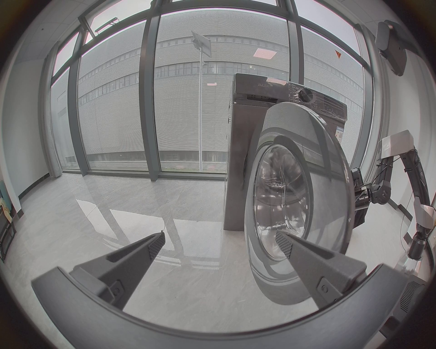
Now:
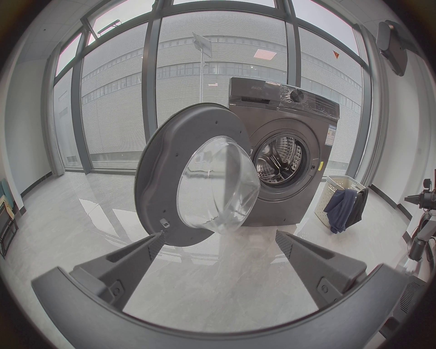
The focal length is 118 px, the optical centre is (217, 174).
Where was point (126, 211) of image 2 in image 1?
[125, 213]
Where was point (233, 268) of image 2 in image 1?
[237, 276]
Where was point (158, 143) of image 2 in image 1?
moved
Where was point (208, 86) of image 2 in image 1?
[207, 86]
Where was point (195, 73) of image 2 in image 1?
[194, 72]
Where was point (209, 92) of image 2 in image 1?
[208, 92]
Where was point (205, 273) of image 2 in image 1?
[208, 282]
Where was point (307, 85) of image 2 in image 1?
[309, 85]
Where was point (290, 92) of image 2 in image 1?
[299, 91]
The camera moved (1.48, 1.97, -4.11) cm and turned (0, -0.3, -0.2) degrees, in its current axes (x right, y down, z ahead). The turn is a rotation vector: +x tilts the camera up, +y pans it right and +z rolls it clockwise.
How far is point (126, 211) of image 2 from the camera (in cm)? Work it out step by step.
Same point in image 1: (125, 213)
Lens distortion: too large to triangulate
Depth by eye ~ 81.2 cm
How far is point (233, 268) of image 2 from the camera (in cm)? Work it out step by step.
Same point in image 1: (237, 276)
Lens distortion: too large to triangulate
Depth by eye ~ 50.5 cm
